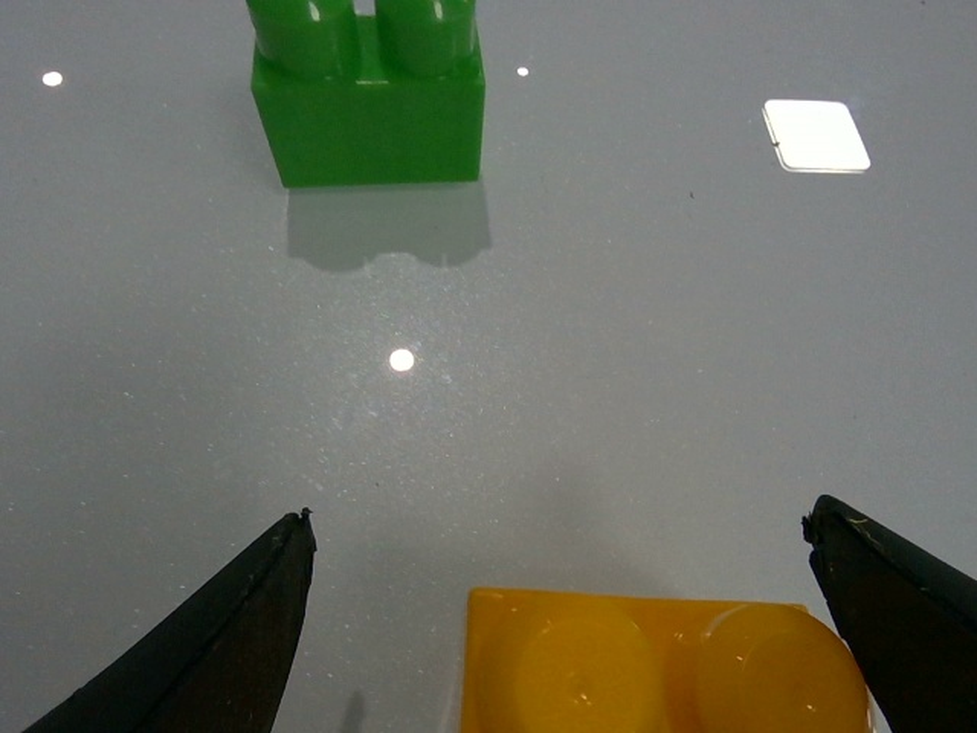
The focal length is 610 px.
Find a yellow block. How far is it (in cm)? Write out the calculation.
Pixel: (557, 663)
Opposite edges: (466, 660), (852, 660)
Apparent span = 852 - 466 = 386 px
Real span ≈ 5.7 cm
Distance from the camera = focal length · real span / apparent span = 610 · 5.7 / 386 = 9.0 cm
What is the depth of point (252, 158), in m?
0.206
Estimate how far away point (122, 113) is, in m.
0.212
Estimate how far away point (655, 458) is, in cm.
16.6
